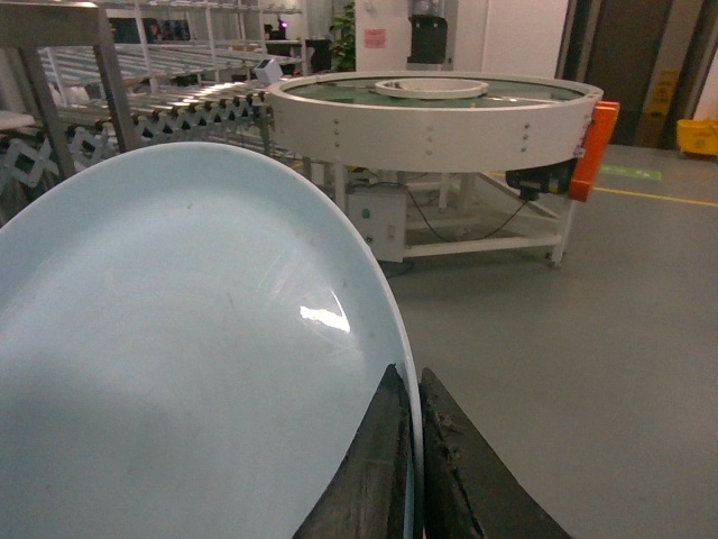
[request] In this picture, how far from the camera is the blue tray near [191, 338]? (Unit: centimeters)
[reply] 13.2cm
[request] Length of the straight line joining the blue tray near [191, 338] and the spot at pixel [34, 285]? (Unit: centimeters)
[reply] 5.9cm
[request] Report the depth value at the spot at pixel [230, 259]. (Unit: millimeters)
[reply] 136mm
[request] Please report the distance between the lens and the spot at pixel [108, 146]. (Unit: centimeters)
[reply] 180.8cm
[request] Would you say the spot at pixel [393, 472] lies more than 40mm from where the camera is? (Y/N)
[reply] Y
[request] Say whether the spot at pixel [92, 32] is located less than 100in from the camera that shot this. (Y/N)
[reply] Y
